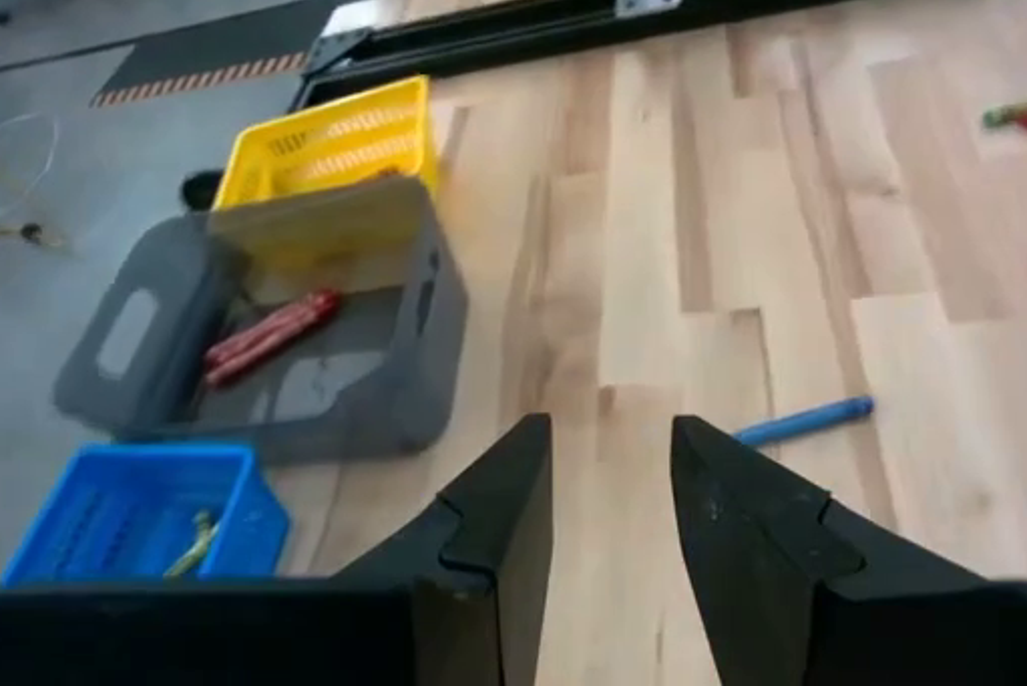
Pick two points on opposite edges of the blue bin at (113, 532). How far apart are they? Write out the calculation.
Actual size ≈ 11.6 cm
Edge pixels: (38, 516), (279, 506)
Size in pixels = sqrt((279 - 38)^2 + (516 - 506)^2) = 241 px
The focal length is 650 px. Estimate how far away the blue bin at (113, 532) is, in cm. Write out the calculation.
Distance = focal length * actual size / size in pixels = 650 * 11.6 / 241 = 31.3 cm
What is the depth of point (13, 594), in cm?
3.4
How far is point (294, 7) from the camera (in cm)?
283.3
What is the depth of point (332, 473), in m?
0.36
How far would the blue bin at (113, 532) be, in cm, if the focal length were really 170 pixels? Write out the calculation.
Distance = focal length * actual size / size in pixels = 170 * 11.6 / 241 = 8.2 cm
